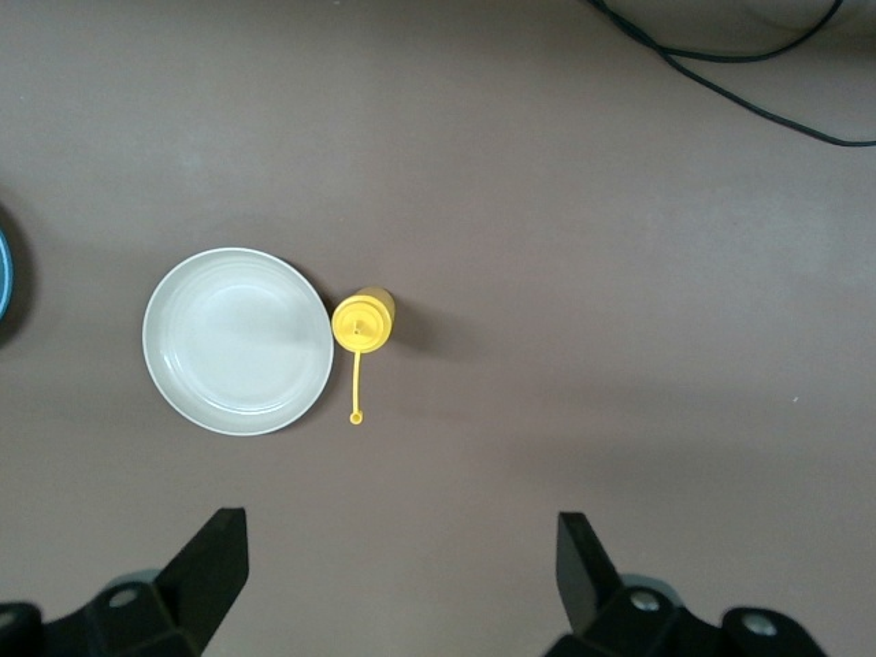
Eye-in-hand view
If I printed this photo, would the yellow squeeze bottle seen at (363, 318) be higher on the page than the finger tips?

yep

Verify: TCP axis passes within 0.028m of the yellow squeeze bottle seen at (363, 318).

nope

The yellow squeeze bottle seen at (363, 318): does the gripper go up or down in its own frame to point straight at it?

up

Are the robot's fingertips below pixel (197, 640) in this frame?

nope

